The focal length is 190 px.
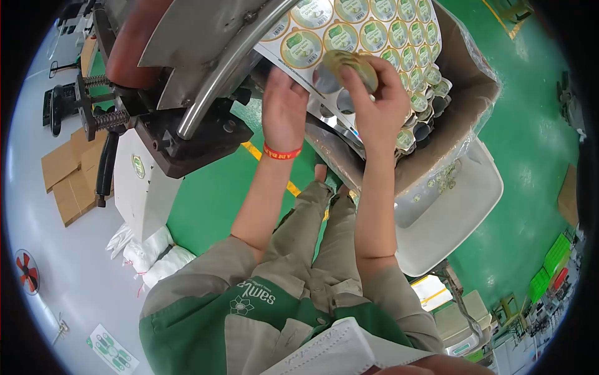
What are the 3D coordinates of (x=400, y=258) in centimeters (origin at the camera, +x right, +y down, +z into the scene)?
(60.1, 42.1, 95.8)

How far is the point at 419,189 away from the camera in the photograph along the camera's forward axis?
1.056 metres

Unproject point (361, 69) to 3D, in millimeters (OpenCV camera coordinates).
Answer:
(67, -127, 171)

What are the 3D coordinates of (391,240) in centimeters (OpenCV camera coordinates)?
(16.8, 9.6, 30.8)

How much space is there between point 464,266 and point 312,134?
70.52 inches

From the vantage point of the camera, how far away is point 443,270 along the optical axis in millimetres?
1022

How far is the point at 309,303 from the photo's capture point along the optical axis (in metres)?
0.255

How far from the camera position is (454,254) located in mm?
1178

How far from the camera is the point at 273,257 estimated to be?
0.519 metres

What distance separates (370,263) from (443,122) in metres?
0.498

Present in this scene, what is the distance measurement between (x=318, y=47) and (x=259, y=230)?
0.997 ft

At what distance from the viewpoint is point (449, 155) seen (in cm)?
36.6

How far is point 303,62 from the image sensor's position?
21.6 centimetres

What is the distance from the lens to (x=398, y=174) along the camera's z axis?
508 mm

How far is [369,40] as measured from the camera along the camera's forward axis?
20.7 cm

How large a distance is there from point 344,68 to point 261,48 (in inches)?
4.14
